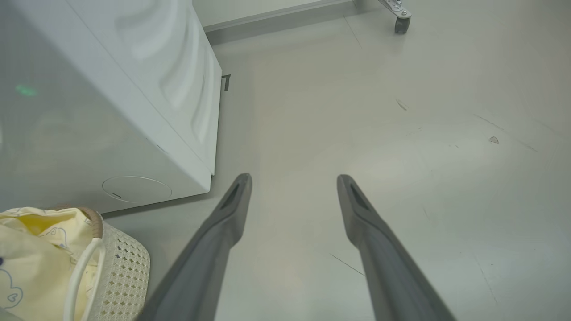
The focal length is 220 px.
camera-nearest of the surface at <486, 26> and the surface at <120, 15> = the surface at <120, 15>
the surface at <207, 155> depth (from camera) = 47.5 cm
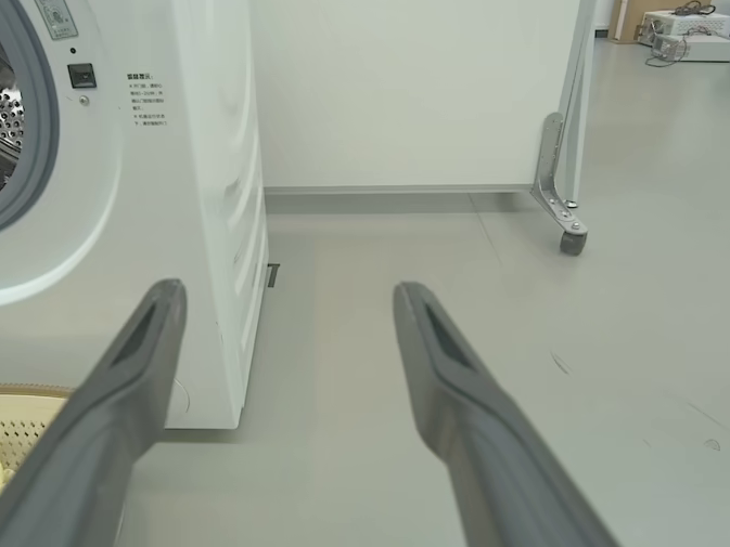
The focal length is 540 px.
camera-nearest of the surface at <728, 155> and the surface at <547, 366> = the surface at <547, 366>
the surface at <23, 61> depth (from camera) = 41.8 cm
